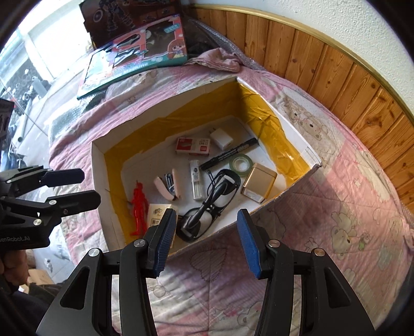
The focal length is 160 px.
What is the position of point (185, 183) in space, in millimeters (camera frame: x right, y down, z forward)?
(-37, 23, 311)

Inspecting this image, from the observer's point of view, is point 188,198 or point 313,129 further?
point 313,129

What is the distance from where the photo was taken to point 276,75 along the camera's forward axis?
43.5 cm

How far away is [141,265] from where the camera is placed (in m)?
0.064

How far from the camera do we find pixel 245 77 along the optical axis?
44.6cm

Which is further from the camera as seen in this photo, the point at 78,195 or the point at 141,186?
the point at 141,186

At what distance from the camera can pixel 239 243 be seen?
0.842 ft

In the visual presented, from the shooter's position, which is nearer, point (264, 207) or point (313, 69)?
point (264, 207)

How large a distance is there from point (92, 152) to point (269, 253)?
28.1cm

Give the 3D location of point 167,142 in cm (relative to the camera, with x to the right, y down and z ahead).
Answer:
(-8.3, -6.4, 33.8)

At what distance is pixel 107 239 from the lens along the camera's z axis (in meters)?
0.158

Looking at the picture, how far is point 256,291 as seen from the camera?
212mm

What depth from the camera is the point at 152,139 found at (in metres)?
0.311

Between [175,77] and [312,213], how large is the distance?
0.547 meters

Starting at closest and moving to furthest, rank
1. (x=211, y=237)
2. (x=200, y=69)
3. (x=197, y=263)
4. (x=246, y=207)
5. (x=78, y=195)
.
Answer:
(x=78, y=195) → (x=211, y=237) → (x=197, y=263) → (x=246, y=207) → (x=200, y=69)

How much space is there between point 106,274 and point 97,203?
0.082 meters

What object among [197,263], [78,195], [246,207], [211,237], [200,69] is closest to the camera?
[78,195]

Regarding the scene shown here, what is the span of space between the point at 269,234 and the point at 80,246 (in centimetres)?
41.4

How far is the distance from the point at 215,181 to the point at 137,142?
6.83 inches

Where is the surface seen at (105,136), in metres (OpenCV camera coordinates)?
(-0.174, -0.061, 0.235)

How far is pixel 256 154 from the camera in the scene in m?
0.325

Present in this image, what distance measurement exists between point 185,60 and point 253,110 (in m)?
0.341

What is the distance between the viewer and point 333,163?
301 mm
